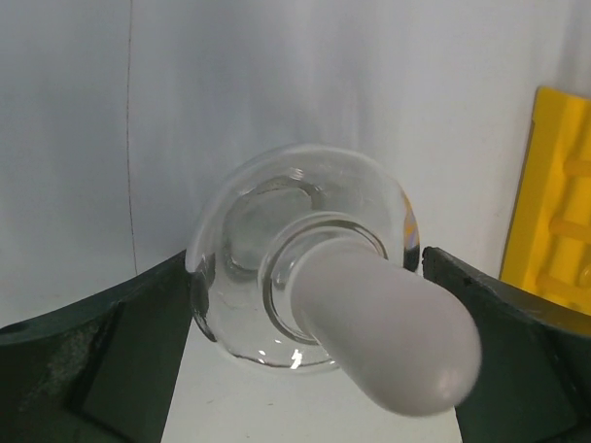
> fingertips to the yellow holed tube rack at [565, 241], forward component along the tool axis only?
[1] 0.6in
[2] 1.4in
2
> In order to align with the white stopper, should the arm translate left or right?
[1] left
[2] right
2
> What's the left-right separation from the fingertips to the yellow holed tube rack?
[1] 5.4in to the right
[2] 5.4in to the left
1
